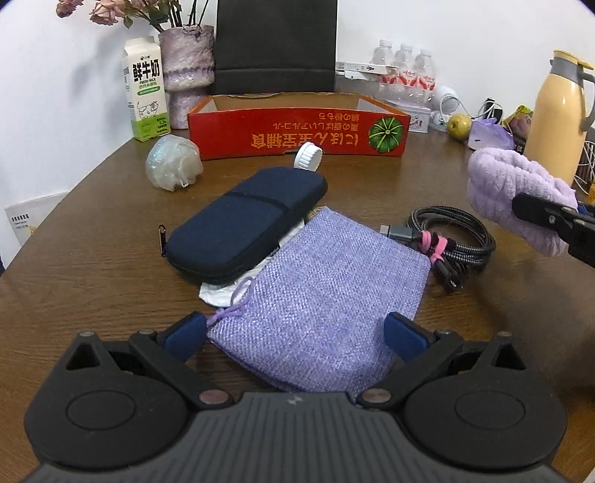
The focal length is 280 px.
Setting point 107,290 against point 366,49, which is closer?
point 107,290

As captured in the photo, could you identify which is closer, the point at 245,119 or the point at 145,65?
the point at 245,119

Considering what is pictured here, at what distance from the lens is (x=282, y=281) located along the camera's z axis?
15.8 cm

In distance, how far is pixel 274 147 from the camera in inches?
14.73

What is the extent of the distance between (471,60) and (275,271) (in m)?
0.90

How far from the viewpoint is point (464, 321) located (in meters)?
0.16

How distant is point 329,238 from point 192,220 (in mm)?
97

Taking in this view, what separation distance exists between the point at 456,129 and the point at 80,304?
75.1 cm

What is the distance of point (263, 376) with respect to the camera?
0.12 metres

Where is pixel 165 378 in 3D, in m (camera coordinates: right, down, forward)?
(-0.037, 0.036, 0.065)

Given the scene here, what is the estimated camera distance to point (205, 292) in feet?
0.54

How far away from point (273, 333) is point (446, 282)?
0.413ft

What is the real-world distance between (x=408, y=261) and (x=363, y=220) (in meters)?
0.08

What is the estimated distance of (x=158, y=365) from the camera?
2.78 inches

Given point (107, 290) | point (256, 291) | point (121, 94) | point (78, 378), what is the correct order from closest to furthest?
point (78, 378), point (256, 291), point (107, 290), point (121, 94)

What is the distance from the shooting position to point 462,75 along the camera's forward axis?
23.78 inches

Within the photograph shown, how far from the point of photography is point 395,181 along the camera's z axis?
1.071 ft

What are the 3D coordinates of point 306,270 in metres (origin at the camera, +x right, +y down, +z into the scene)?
(0.006, 0.014, 0.167)

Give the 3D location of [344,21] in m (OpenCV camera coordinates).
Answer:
(0.121, -0.568, 0.518)

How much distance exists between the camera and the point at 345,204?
0.894 ft

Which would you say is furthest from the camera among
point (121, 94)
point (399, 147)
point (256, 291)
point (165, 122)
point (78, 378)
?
point (121, 94)

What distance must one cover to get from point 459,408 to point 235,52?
62.6 cm

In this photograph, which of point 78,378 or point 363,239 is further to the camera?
point 363,239
